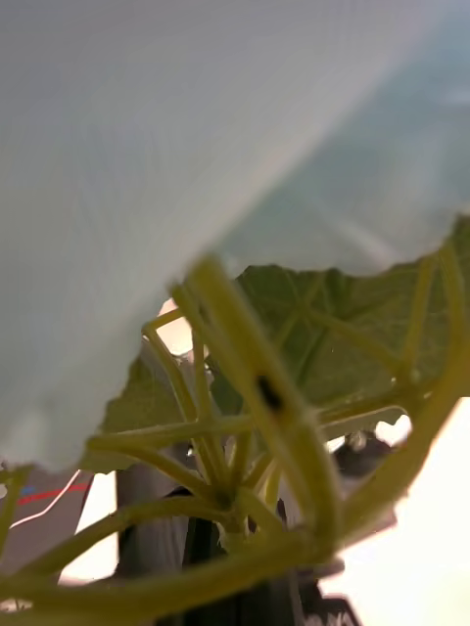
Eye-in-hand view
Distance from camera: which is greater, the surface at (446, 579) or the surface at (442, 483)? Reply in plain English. The surface at (442, 483) is farther.
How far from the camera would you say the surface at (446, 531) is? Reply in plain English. Maybe 36 centimeters.
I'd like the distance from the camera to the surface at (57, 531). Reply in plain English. 143 centimeters from the camera.
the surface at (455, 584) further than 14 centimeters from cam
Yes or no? yes
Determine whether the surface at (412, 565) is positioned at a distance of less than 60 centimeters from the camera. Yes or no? yes
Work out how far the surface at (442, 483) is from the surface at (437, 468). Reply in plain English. Roughly 2 centimeters in a straight line.
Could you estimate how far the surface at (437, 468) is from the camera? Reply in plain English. Somewhere near 42 centimeters.
